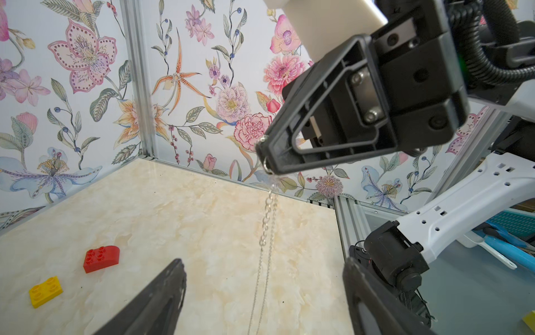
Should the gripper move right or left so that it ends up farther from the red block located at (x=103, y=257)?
right
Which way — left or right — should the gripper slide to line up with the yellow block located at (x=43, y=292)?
left
